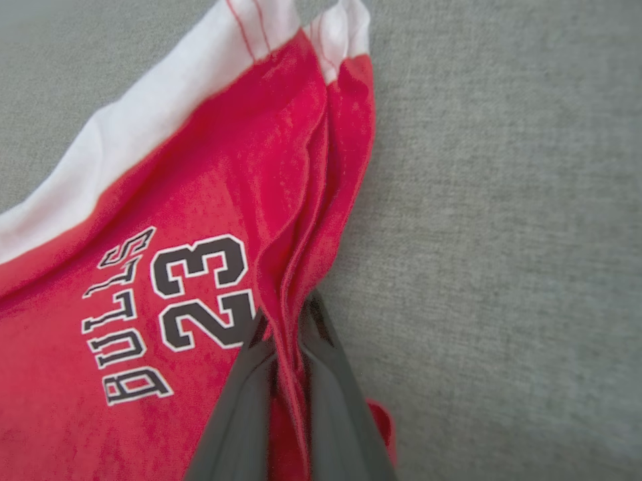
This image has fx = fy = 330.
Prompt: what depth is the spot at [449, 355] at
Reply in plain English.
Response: The distance from the camera to the spot at [449, 355] is 0.106 m.

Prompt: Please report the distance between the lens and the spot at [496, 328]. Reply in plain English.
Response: In this image, the depth of the spot at [496, 328] is roughly 0.105 m.

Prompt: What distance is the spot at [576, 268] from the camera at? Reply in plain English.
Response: Seen from the camera, the spot at [576, 268] lies at a depth of 0.105 m.

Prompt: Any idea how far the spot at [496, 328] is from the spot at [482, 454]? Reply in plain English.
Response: Measured point to point, the spot at [496, 328] and the spot at [482, 454] are 0.036 m apart.

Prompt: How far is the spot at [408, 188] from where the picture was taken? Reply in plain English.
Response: Relative to the camera, the spot at [408, 188] sits at a depth of 0.120 m.

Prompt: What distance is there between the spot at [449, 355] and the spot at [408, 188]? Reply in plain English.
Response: The distance separating the spot at [449, 355] and the spot at [408, 188] is roughly 0.056 m.

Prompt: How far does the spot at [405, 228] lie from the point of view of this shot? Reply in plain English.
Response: In camera coordinates, the spot at [405, 228] has a depth of 0.119 m.

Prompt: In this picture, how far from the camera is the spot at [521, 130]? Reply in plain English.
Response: Judging by eye, the spot at [521, 130] is 0.113 m from the camera.

